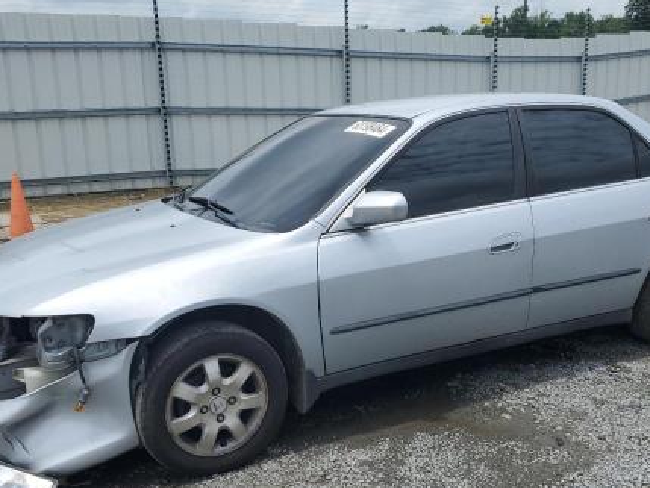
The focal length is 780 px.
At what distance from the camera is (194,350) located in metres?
3.31

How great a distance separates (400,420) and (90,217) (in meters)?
2.25

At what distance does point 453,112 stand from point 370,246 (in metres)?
1.01

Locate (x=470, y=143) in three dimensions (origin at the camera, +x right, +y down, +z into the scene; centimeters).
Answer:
(79, -54, 425)

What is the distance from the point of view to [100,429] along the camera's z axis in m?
3.23

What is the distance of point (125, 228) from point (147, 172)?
925 cm

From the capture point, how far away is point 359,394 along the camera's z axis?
4354 millimetres

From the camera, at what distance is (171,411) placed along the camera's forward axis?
330cm

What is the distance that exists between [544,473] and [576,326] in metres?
1.39

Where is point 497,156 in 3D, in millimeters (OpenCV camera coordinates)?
(946, -475, 4292)

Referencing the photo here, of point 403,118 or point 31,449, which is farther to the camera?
point 403,118

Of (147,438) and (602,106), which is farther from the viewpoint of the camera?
(602,106)

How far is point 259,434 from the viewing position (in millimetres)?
3513

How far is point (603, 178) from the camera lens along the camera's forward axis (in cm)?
460

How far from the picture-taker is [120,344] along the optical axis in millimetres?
3223

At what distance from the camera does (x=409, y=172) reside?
13.1 ft

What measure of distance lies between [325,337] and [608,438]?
4.73 feet

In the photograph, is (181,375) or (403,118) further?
(403,118)

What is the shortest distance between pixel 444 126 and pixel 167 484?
230 cm

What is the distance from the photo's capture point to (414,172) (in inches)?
158

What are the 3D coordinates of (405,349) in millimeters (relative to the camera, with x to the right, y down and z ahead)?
(409, 536, 3931)
